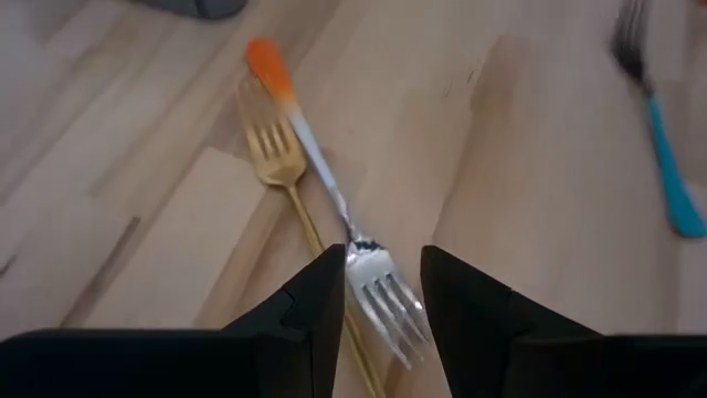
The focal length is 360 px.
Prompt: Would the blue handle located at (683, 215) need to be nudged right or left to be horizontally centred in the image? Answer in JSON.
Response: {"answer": "left"}

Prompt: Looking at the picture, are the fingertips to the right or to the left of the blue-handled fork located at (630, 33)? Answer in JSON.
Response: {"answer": "left"}

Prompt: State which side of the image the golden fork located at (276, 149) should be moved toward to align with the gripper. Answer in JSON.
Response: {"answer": "right"}

